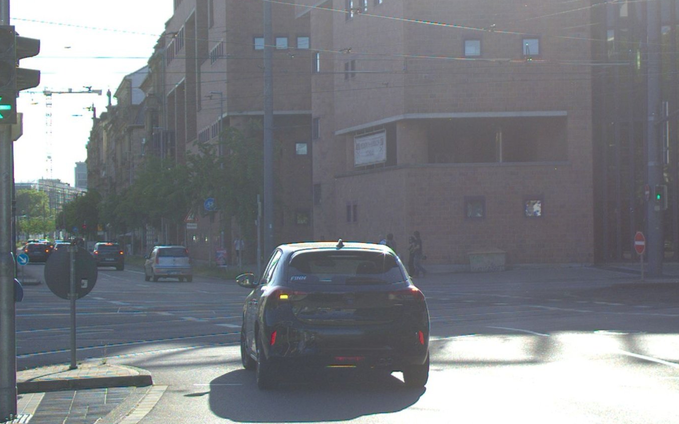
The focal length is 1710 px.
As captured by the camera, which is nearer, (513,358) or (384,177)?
(513,358)

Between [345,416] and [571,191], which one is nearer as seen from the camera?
[345,416]

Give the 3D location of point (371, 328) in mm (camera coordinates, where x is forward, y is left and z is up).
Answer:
(16147, -305, -1101)

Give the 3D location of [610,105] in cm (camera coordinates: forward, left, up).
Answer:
(7071, -1122, 438)

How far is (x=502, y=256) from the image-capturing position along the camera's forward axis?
69.0 m

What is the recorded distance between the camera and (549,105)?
70325 millimetres

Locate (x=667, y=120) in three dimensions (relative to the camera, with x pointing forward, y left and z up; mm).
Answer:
(62172, -11952, 3305)

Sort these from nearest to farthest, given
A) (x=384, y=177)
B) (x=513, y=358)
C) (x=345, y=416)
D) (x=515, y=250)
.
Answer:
(x=345, y=416), (x=513, y=358), (x=515, y=250), (x=384, y=177)

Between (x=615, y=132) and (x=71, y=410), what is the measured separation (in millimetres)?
57722

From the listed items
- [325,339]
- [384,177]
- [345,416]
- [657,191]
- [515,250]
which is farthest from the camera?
[384,177]

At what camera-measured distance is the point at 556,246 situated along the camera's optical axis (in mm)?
70250

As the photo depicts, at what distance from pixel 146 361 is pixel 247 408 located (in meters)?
7.14

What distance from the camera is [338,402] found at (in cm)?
1534

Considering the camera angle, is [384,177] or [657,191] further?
[384,177]

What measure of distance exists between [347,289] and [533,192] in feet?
180

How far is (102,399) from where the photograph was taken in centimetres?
1586

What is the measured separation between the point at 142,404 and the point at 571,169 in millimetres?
56416

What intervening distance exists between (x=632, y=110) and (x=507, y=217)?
22.2 ft

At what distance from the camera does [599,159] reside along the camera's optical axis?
70.2 metres

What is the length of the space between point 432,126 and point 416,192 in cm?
297

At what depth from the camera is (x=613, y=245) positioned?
233 ft

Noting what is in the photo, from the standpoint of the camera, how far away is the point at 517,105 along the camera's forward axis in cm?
7041

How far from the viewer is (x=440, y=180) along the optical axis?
70.6 meters
